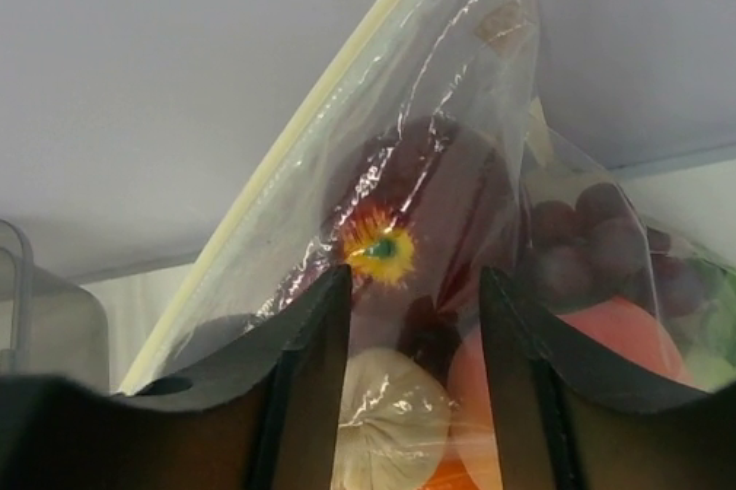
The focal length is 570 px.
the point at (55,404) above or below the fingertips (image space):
below
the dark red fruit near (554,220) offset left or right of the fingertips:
2.0in right
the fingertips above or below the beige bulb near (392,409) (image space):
above
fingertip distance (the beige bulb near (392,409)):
1.7in
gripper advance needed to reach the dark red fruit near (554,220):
2.0in
